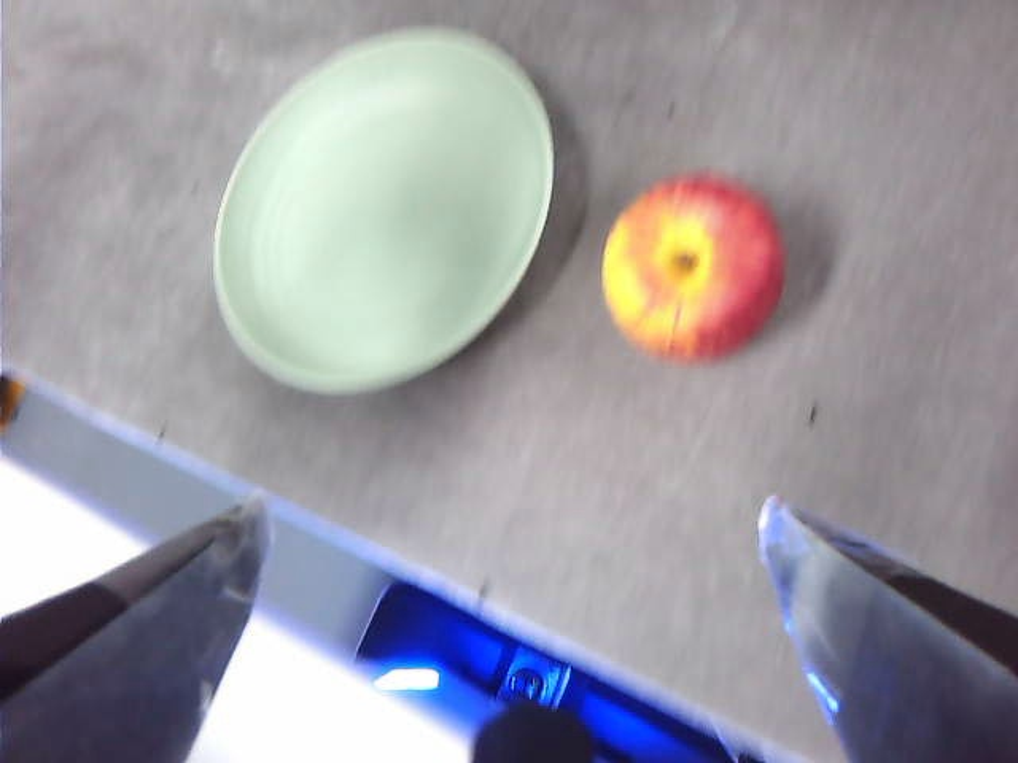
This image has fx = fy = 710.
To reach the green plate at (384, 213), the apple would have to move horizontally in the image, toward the left.
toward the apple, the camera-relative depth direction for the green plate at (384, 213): closer
